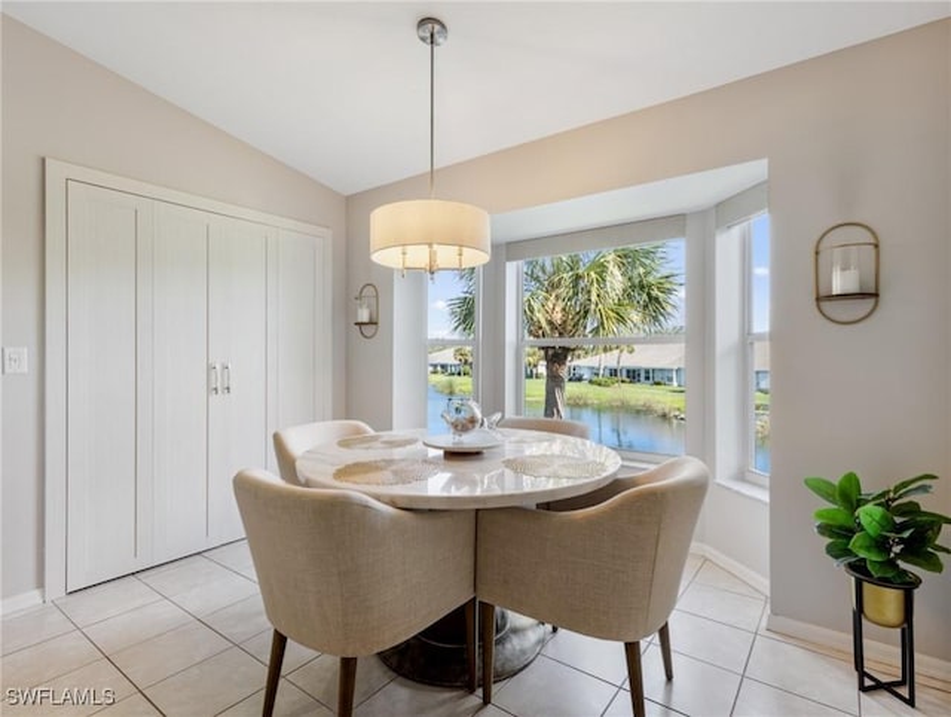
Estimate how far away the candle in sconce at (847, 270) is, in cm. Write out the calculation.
Edges: (845, 245), (845, 295)
Actual size ≈ 19.2 cm
Apparent size = 295 − 245 = 50 px
Focal length ≈ 480 px
Distance = focal length × actual size / apparent size = 480 × 19.2 / 50 = 184.3 cm
